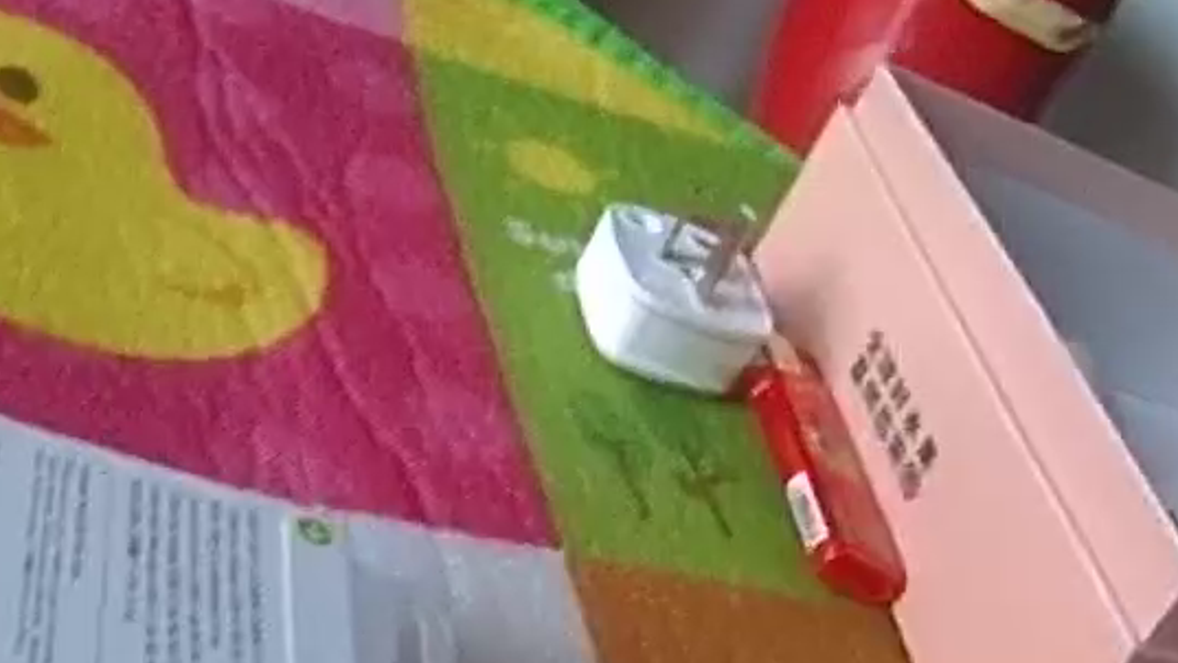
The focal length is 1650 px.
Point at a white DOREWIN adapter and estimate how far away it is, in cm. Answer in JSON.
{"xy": [667, 295], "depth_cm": 37.0}
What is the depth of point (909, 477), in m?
0.346
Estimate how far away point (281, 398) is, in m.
0.314
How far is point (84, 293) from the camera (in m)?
0.312
